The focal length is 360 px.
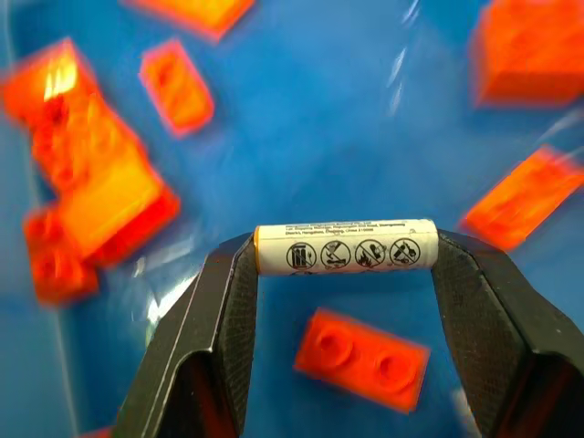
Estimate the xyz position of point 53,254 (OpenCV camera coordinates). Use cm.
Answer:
(-7.8, 1.2, 11.8)

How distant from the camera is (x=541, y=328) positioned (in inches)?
2.38

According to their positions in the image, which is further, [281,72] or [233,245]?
[281,72]

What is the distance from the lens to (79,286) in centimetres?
11.6

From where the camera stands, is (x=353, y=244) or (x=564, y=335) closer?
(x=564, y=335)

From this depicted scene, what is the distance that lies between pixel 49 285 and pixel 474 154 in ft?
0.499

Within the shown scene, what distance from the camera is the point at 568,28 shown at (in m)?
0.125

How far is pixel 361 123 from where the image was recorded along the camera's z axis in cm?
14.1

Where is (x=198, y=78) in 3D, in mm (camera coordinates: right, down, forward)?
(-38, -61, 155)

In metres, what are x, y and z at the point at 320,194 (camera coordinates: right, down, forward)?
(0.012, -0.009, 0.131)

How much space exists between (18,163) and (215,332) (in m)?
0.133

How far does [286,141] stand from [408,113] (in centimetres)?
4.9

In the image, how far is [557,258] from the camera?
0.368ft

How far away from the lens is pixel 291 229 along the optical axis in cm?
9.8

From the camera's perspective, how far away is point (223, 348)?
6.3 centimetres

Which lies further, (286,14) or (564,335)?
(286,14)

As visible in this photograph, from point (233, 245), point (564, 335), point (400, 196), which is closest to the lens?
point (564, 335)

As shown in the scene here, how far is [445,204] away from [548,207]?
0.030m

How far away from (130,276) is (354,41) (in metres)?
0.133

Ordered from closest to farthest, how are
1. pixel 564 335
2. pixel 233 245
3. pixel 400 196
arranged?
pixel 564 335 → pixel 233 245 → pixel 400 196

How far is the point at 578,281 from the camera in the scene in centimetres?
10.8

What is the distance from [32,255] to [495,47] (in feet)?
0.573

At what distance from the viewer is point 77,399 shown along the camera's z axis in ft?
0.366
